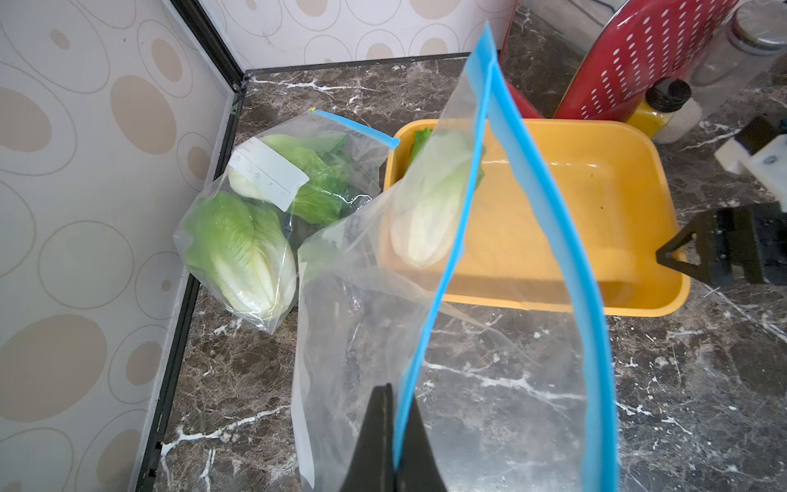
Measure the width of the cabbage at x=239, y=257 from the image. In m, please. Probably around 0.13 metres.
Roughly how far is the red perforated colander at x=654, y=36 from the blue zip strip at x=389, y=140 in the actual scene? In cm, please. The distance is about 33 centimetres.
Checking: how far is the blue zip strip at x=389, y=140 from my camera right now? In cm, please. That's 38 centimetres.
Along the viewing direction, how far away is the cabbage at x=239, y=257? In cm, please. It's roughly 35 centimetres from the lens.
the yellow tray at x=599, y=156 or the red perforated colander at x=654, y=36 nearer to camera The red perforated colander is the nearer one.
